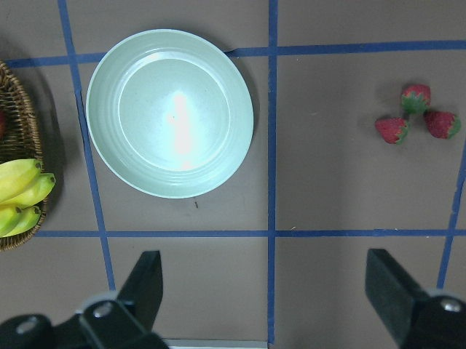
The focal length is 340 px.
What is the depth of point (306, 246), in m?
0.473
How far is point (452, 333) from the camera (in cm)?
8.6
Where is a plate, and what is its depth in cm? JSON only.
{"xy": [169, 105], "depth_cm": 41.1}
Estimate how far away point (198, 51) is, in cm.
37.9
